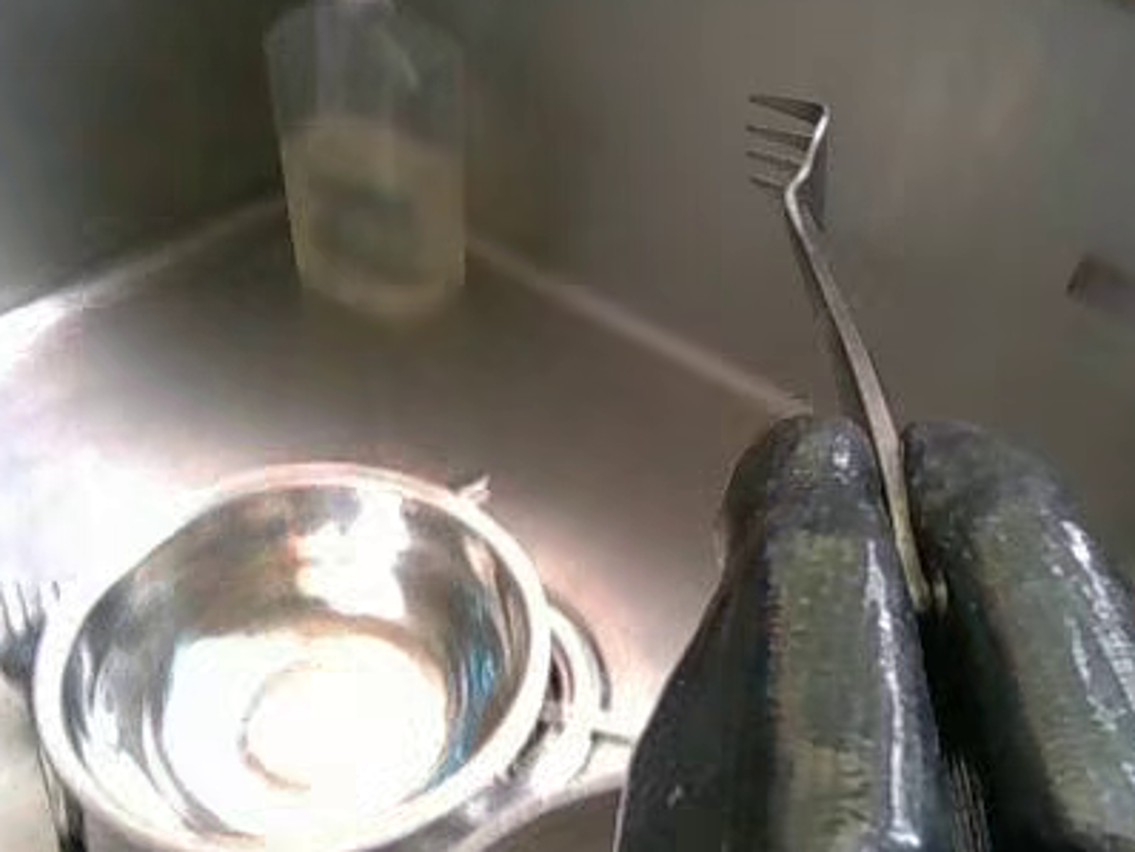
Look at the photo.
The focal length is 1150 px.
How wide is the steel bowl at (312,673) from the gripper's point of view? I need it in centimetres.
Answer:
13.3
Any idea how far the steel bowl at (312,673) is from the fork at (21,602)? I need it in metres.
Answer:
0.110
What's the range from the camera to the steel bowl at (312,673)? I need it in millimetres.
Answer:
367
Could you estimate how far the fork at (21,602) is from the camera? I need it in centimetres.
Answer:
38.5
